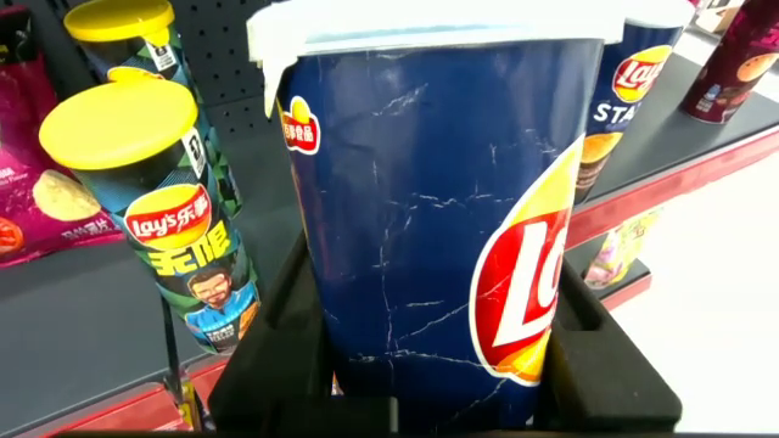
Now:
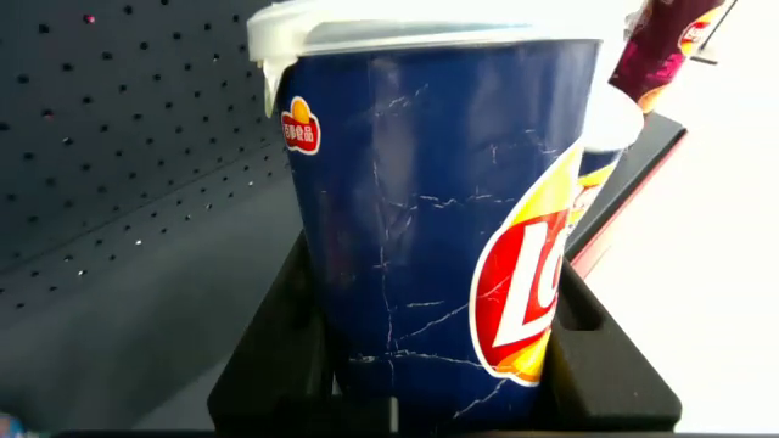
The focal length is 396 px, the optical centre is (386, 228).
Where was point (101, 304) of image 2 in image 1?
[277, 143]
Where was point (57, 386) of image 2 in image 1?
[248, 178]
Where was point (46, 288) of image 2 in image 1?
[248, 124]
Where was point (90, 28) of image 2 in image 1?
out of view
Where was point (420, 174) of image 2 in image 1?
on the gripper
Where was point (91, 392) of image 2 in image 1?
[267, 185]
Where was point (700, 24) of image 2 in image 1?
out of view
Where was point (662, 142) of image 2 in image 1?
[769, 121]
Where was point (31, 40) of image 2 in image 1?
out of view
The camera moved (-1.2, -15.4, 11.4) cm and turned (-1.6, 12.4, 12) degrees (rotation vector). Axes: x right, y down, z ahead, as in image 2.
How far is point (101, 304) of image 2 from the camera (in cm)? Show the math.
In image 1: (277, 143)
Lens distortion: small
Corrected for the turn = (277, 143) rotated by (1.6, -12.4, -12) degrees = (158, 159)
Shift in y = 159 - 304 = -145 px
Pixels from centre = 159 - 228 = -69 px
Depth = (focal length * move down - pixels from centre * move ahead) / shift = (396 * (-15.4) - (-69) * 11.4) / (-145) = (-6098.4 - (-786.6)) / (-145) = -5311.8 / (-145) = 36.6 cm
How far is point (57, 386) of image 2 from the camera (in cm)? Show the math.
In image 1: (248, 178)
Lens distortion: small
Corrected for the turn = (248, 178) rotated by (1.6, -12.4, -12) degrees = (132, 203)
Shift in y = 203 - 386 = -183 px
Pixels from centre = 203 - 228 = -25 px
Depth = (focal length * move down - pixels from centre * move ahead) / shift = (396 * (-15.4) - (-25) * 11.4) / (-183) = (-6098.4 - (-285)) / (-183) = -5813.4 / (-183) = 31.8 cm
